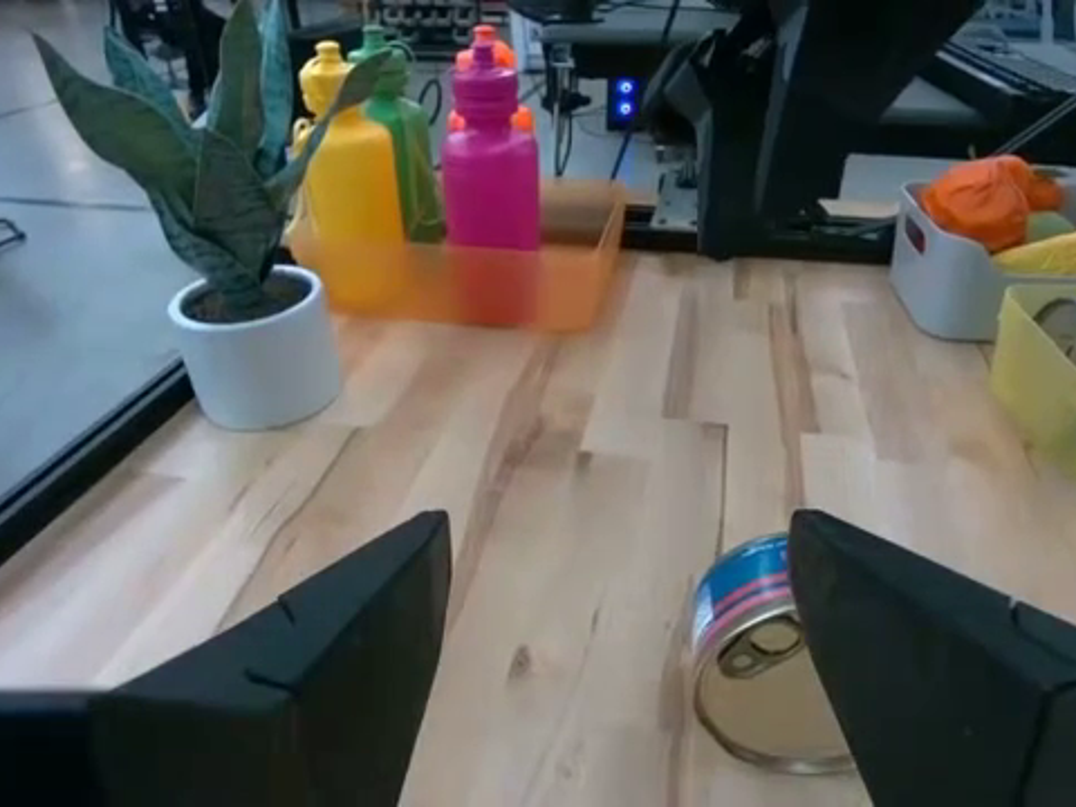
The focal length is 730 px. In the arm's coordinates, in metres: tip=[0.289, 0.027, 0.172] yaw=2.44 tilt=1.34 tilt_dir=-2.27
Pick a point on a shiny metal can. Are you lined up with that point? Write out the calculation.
Shiny metal can: at (761, 675)
Where the gripper would land if lowered vertically: below the image
Gap right in the image ≈ 0.056 m
Gap up in the image ≈ 0.078 m
Image right, in the arm's axes = (cos(yaw), sin(yaw)) = (cos(2.44), sin(2.44)) = (-0.764, 0.645)
Image up, in the arm's axes = (-sin(yaw), cos(yaw)) = (-0.645, -0.764)
Move = gap right × image right + gap up × image up = 0.056 × (-0.764, 0.645) + 0.078 × (-0.645, -0.764) = (-0.093, -0.023) m
Goal = tip + move = (0.289, 0.027) + (-0.093, -0.023) = (0.196, 0.004) m
Distance to move = √((-0.093)² + (-0.023)²) = 0.096 m
Lined up (within 0.02 m)? 0.096 ≥ 0.02, so no
